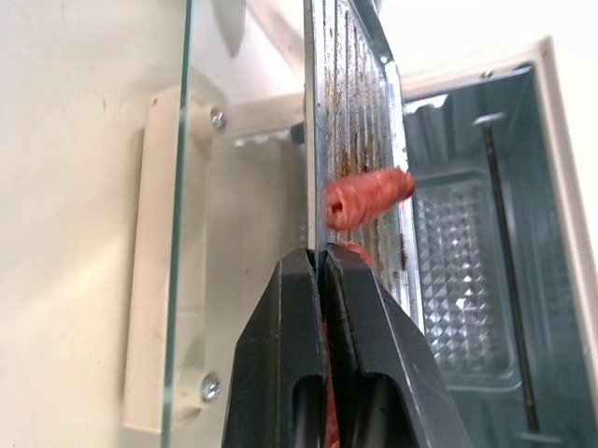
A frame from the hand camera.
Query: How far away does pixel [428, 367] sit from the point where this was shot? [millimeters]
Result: Approximately 62 millimeters.
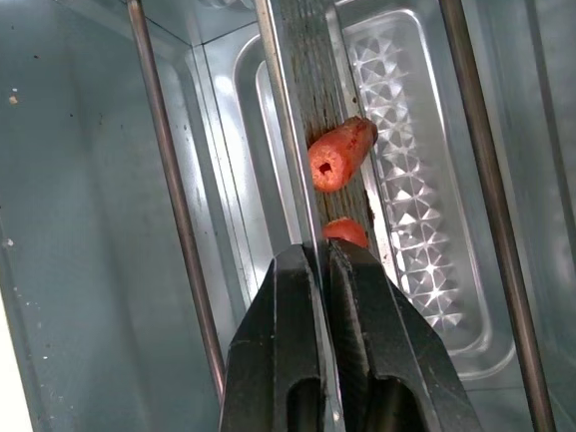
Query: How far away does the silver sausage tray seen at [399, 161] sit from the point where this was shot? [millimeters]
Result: Approximately 295 millimeters.
